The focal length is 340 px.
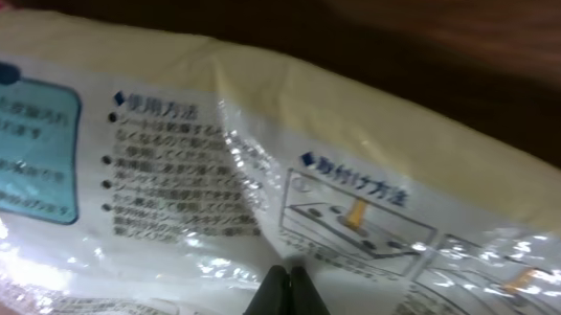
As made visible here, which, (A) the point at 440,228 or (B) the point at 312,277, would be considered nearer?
(A) the point at 440,228

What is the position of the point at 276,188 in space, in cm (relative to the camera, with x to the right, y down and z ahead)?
(-0.1, 0.7, 7.7)

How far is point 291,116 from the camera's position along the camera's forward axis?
0.07 metres

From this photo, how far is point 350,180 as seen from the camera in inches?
2.78

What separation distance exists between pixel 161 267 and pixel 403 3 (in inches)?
3.61

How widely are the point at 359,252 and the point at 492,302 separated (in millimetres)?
35

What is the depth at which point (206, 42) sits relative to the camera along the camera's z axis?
0.242ft

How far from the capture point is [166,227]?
0.09m

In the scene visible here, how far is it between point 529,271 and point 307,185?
0.05 metres

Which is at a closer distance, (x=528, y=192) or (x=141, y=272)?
(x=528, y=192)

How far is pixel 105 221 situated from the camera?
0.287ft

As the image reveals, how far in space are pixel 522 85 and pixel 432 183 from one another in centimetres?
2.5

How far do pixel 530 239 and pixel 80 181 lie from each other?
9.9 cm

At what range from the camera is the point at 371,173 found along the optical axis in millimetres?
69

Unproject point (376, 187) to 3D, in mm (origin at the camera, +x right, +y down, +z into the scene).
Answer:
(20, 6, 70)

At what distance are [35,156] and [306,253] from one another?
0.07 meters

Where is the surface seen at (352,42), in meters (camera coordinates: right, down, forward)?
(0.015, -0.025, 0.072)

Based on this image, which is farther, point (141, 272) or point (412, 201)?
point (141, 272)

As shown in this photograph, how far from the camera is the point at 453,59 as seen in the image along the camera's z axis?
0.216 ft

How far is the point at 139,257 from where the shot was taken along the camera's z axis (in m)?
0.10

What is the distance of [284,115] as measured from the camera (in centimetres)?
6.9
